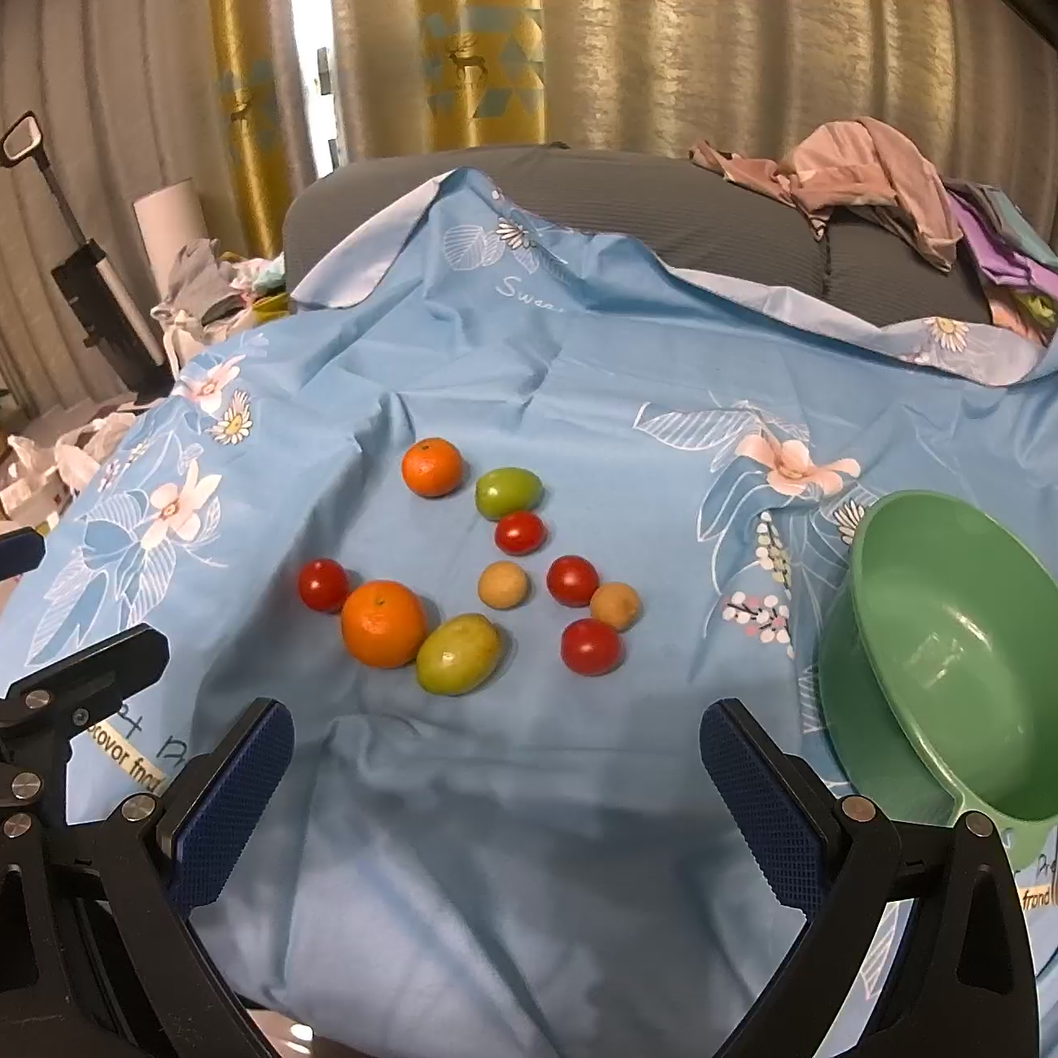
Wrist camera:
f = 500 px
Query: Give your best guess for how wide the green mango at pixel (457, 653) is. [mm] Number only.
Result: 45
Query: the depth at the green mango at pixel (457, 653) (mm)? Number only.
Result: 228
